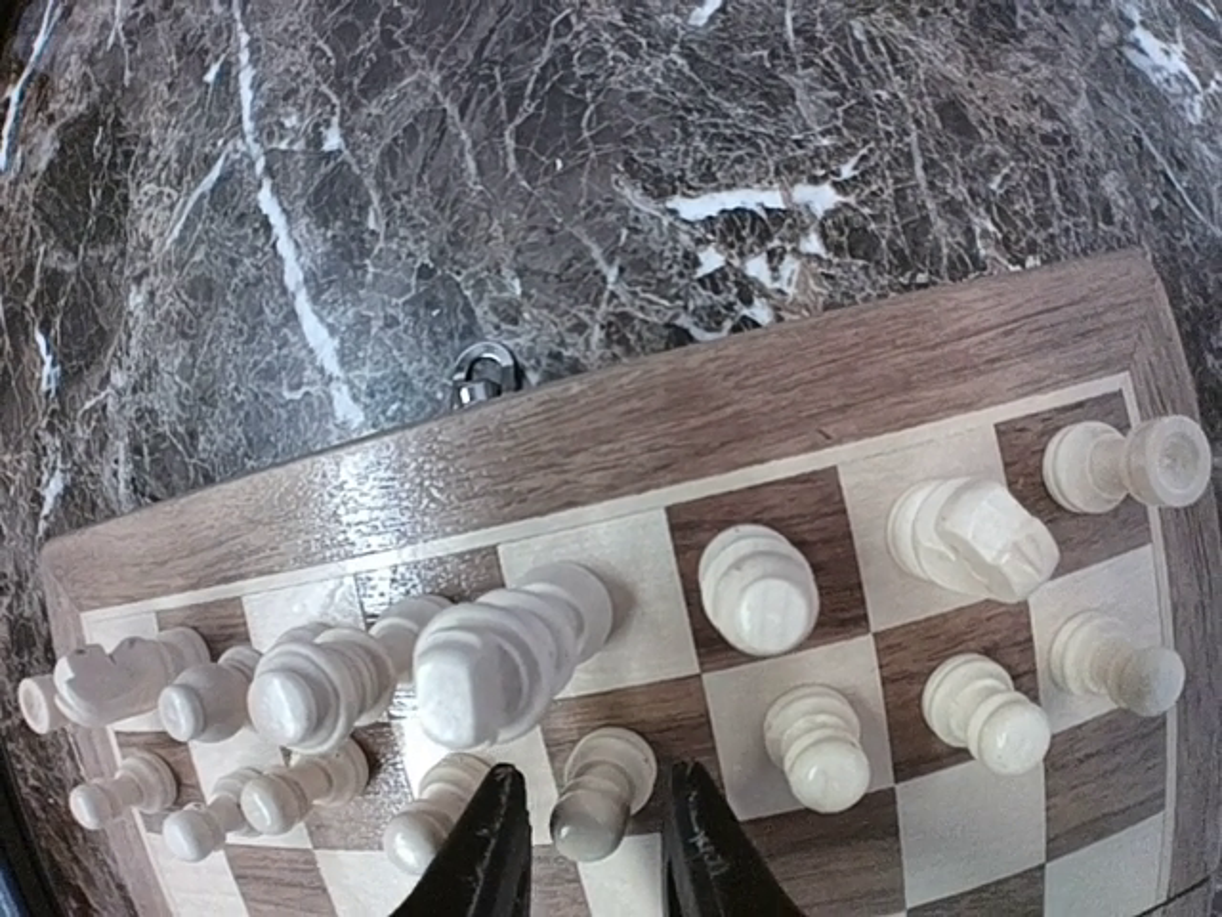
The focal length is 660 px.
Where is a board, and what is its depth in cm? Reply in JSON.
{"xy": [791, 428], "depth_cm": 10.8}
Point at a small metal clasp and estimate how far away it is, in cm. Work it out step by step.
Pixel: (485, 371)
Opposite edges: (451, 382), (516, 360)
Size in pixels = √((516 − 451)² + (382 − 360)²) = 69 px
Actual size ≈ 1.6 cm
Depth = focal length × actual size / size in pixels = 660 × 1.6 / 69 = 15.3 cm
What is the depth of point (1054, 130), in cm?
12.2
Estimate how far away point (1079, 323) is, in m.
0.098
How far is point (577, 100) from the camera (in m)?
0.144
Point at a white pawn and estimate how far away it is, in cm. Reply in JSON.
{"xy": [812, 726], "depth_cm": 9.1}
